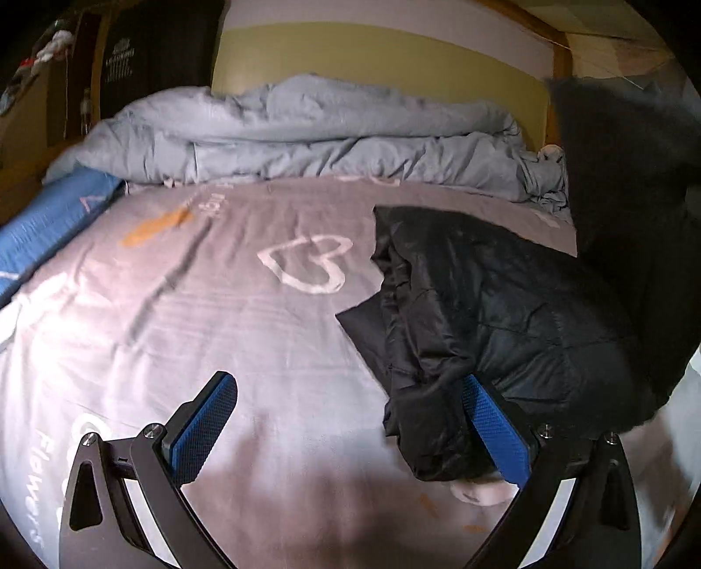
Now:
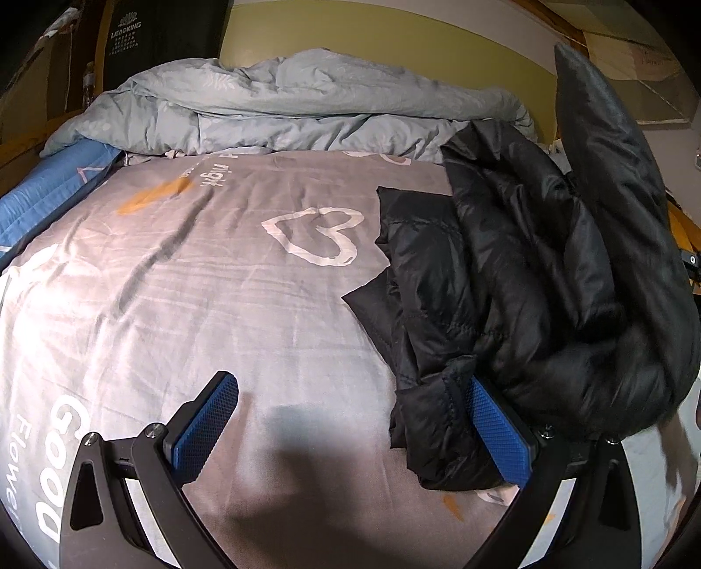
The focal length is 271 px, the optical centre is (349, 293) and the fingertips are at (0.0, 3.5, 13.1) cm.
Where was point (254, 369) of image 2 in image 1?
[253, 388]
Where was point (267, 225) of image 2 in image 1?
[262, 255]
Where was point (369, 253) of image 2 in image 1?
[356, 278]
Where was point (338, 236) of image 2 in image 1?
[327, 263]
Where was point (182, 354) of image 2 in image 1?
[190, 376]
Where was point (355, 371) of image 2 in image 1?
[342, 389]
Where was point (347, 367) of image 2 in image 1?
[334, 385]
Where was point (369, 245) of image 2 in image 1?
[357, 270]
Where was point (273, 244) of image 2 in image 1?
[268, 275]
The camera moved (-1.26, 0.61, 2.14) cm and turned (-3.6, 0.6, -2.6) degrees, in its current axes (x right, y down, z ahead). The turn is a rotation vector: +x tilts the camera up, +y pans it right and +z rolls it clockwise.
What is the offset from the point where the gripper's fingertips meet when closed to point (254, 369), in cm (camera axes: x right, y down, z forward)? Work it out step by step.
In image 1: (253, 388)
Lens distortion: small
Without the rotation = (253, 388) rotated by (3.6, -0.6, 2.6) degrees = (248, 365)
Disparity in x = 248 - 254 = -6 px, too small to triangulate
Depth by eye ≈ 13.8 cm
Right of the camera ≈ -5.2 cm
Down from the camera ≈ 4.1 cm
From the fingertips = (right, down, depth) - fingertips = (-5.2, 4.1, 13.8) - (0.0, 3.5, 13.1) = (-5.2, 0.6, 0.7) cm
If I closed now, would that point be between the fingertips? no
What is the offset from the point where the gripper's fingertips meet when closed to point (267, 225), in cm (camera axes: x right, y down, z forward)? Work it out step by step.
In image 1: (262, 255)
Lens distortion: small
Without the rotation = (262, 255) rotated by (3.6, -0.6, 2.6) degrees = (260, 233)
Disparity in y = 233 - 225 = 8 px, too small to triangulate
Depth by eye ≈ 27.4 cm
Right of the camera ≈ -8.8 cm
Down from the camera ≈ -7.4 cm
From the fingertips = (right, down, depth) - fingertips = (-8.8, -7.4, 27.4) - (0.0, 3.5, 13.1) = (-8.8, -10.9, 14.3) cm
If I closed now, would that point be between the fingertips? no
